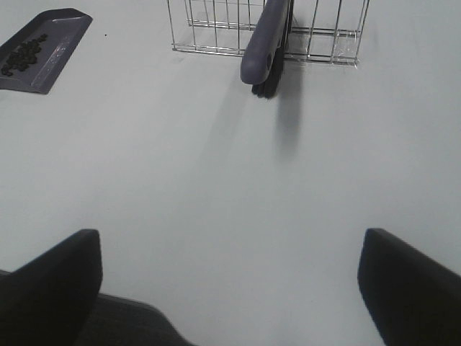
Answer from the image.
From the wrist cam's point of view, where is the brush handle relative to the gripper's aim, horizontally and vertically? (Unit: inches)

In the wrist camera view, aligning the jaws with the brush handle takes a move of 1.7 inches right and 2.2 inches up.

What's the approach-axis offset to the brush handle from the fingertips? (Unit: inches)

The axial distance from the jaws to the brush handle is 11.3 inches.

